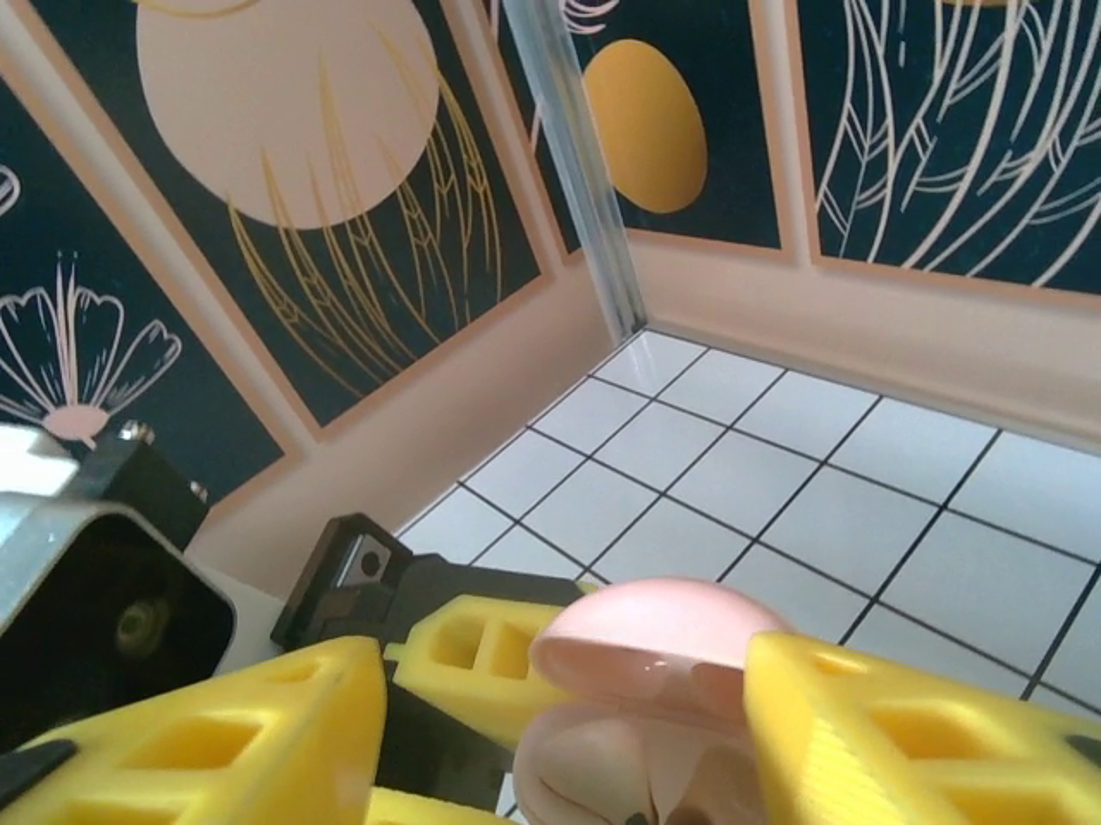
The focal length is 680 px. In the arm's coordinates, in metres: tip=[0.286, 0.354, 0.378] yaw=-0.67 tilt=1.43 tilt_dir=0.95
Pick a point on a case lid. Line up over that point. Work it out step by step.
Case lid: at (663, 640)
Going straight down, the gripper lands at: (610, 756)
Offset right in the image ≈ 0.012 m
Offset up in the image ≈ 0.007 m
Image right, in the arm's axes = (cos(yaw), sin(yaw)) = (cos(-0.67), sin(-0.67)) = (0.784, -0.621)
Image up, in the arm's axes = (-sin(yaw), cos(yaw)) = (0.621, 0.784)
Move = offset right · image right + offset up · image up = 0.012 · (0.784, -0.621) + 0.007 · (0.621, 0.784) = (0.014, -0.002) m
Goal = tip + move = (0.286, 0.354) + (0.014, -0.002) = (0.300, 0.352) m
Distance to move = √(0.014² + (-0.002)²) = 0.014 m
Lined up to begin with (within 0.02 m)? 0.014 < 0.02, so yes
